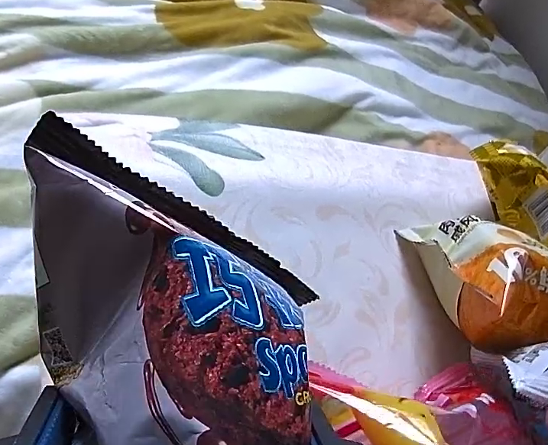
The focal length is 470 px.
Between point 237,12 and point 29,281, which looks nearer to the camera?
point 29,281

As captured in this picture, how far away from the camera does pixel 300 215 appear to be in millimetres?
261

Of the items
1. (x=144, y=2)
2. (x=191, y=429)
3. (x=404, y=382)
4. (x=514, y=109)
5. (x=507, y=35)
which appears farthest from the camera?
(x=507, y=35)

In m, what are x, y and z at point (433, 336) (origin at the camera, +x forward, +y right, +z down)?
(0.253, 0.093, 0.061)

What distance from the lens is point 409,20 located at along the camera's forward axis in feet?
2.993

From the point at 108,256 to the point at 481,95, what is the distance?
0.969 metres

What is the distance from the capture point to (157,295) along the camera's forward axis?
9.3 cm

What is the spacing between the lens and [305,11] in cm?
74.8

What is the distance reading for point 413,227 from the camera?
0.294 m

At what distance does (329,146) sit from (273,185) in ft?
0.230

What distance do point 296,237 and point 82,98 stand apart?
375 mm

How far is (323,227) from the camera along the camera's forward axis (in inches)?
10.39

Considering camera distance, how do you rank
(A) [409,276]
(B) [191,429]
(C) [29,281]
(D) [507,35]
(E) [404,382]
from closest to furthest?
1. (B) [191,429]
2. (E) [404,382]
3. (A) [409,276]
4. (C) [29,281]
5. (D) [507,35]

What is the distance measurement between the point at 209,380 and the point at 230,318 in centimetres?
1.3

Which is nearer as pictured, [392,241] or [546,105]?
[392,241]

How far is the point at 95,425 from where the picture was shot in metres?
0.082

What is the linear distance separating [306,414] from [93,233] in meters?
0.061

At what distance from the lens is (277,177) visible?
27.1 centimetres

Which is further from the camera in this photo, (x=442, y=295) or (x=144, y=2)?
(x=144, y=2)

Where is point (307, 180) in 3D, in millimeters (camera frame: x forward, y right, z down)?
(280, 20, -25)

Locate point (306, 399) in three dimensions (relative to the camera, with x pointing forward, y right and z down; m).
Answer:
(0.096, 0.008, 0.038)

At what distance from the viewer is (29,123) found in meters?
0.458

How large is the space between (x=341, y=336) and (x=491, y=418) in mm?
86
